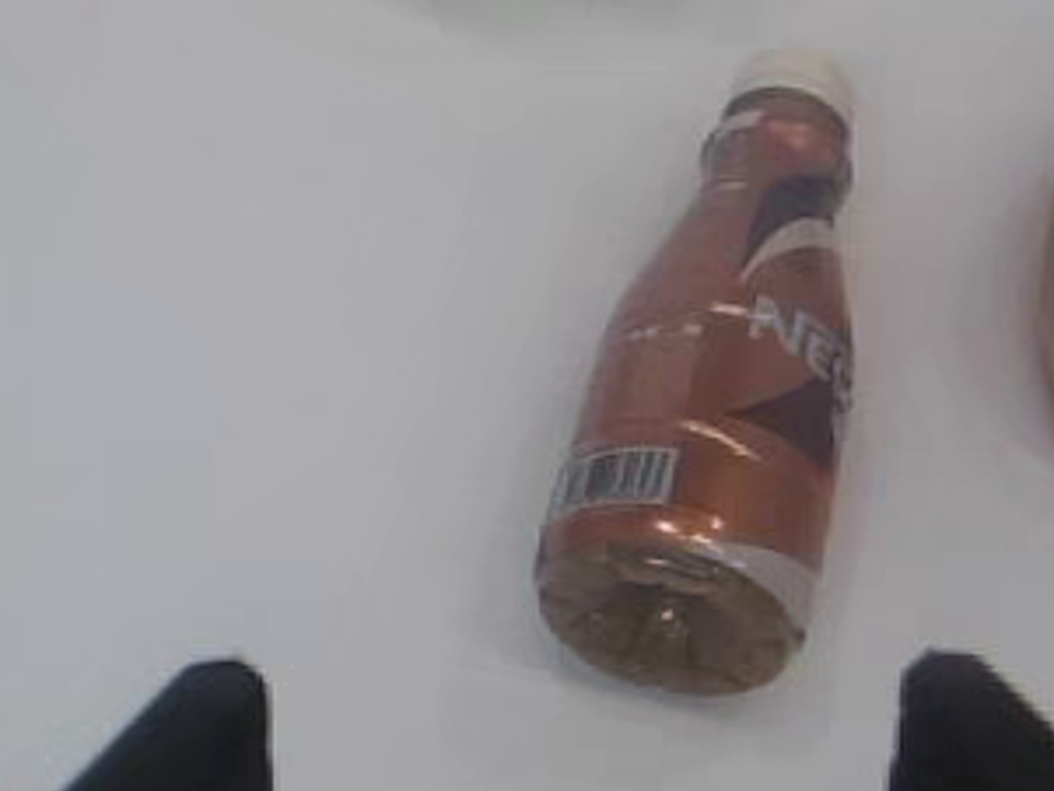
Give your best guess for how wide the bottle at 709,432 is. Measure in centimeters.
5.4 cm
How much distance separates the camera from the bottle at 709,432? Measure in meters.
0.344 m
